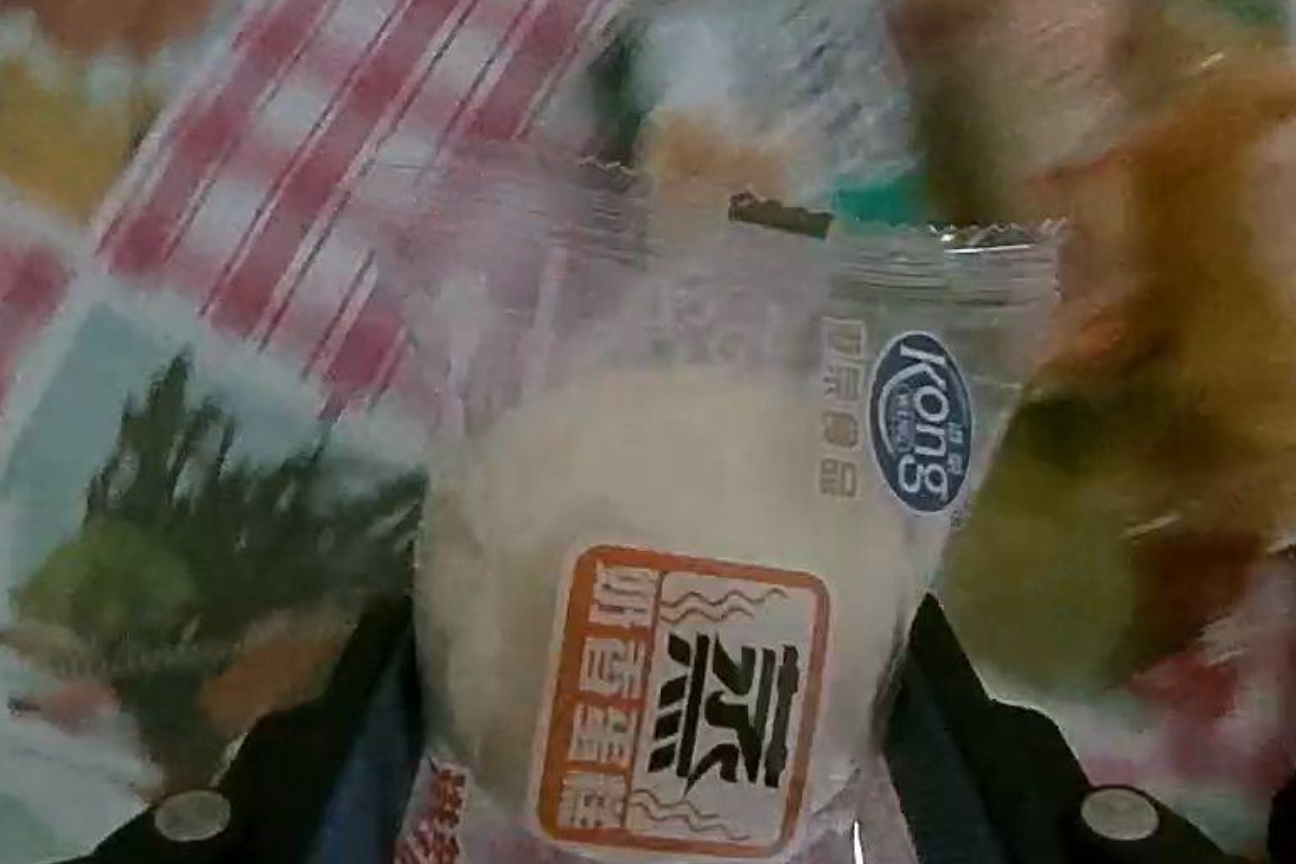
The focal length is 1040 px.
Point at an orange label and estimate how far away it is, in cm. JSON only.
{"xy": [690, 667], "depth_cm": 9.6}
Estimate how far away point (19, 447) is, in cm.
18.1
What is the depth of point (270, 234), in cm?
20.0
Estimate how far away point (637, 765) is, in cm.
9.3
